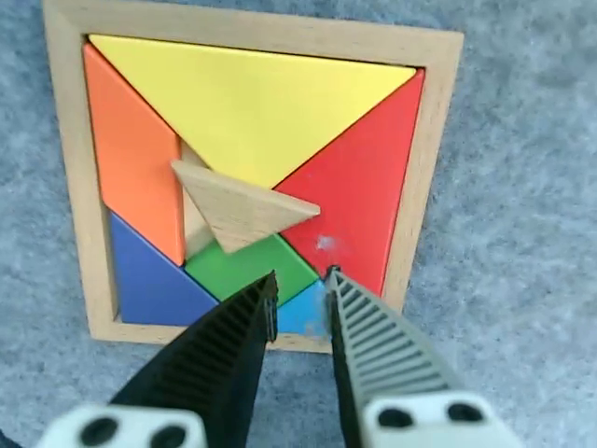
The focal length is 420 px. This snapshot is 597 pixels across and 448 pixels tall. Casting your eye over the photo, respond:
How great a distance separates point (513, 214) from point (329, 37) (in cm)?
9.4

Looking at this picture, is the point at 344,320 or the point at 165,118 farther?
the point at 165,118

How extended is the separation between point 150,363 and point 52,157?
0.304 feet

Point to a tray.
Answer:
(438,140)

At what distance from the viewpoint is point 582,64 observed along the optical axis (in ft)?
0.46

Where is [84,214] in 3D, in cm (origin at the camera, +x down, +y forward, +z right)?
(-0.5, 15.2, -7.6)

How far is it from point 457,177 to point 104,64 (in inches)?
4.86

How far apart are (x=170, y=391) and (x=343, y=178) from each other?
87 millimetres

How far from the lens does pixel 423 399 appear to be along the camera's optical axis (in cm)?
7.9

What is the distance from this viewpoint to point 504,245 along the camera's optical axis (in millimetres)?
164

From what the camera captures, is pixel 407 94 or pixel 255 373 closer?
pixel 255 373

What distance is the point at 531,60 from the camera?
0.459ft

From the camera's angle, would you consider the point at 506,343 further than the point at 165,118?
Yes

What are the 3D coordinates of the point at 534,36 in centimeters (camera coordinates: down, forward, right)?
(-6.2, 13.7, 7.8)

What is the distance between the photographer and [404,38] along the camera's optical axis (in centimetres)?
12.9

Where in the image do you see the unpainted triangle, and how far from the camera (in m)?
(238, 210), 0.143 m

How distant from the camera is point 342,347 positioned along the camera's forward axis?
0.10m

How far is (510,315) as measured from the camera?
0.582ft

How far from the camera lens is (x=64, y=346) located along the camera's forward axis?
176 millimetres
